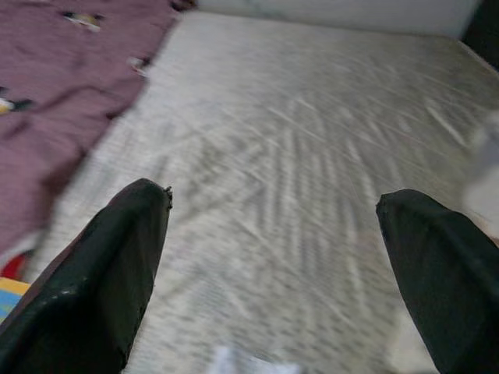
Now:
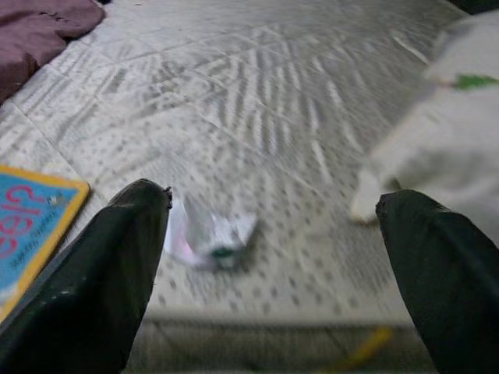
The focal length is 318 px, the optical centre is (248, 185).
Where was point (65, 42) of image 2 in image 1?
[110, 120]
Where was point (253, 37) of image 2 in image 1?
[289, 111]
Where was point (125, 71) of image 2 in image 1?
[167, 159]
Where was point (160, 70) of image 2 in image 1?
[200, 158]
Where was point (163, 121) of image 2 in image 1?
[204, 230]
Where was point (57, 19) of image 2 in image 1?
[103, 93]
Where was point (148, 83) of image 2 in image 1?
[190, 176]
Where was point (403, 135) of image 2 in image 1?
hidden
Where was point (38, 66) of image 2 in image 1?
[85, 152]
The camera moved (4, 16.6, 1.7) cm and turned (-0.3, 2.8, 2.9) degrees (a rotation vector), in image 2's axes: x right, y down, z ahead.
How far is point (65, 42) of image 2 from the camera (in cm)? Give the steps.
Same point in image 1: (110, 120)
Lens distortion: small
Without the rotation = (110, 120) rotated by (0.3, -2.8, -2.9) degrees = (88, 124)
Disparity in y = 124 − 42 = 82 px
Pixels from centre = 124 − 185 = -61 px
Depth = (focal length × move down − pixels from centre × move ahead) ÷ disparity = (318 × 16.6 − (-61) × 1.7) ÷ 82 = (5278.8 − (-103.7)) ÷ 82 = 5382.5 ÷ 82 = 65.6 cm
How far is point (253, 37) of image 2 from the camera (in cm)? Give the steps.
Same point in image 1: (289, 111)
Lens distortion: small
Without the rotation = (289, 111) rotated by (0.3, -2.8, -2.9) degrees = (270, 108)
Disparity in y = 108 − 37 = 71 px
Pixels from centre = 108 − 185 = -77 px
Depth = (focal length × move down − pixels from centre × move ahead) ÷ disparity = (318 × 16.6 − (-77) × 1.7) ÷ 71 = (5278.8 − (-130.9)) ÷ 71 = 5409.7 ÷ 71 = 76.2 cm
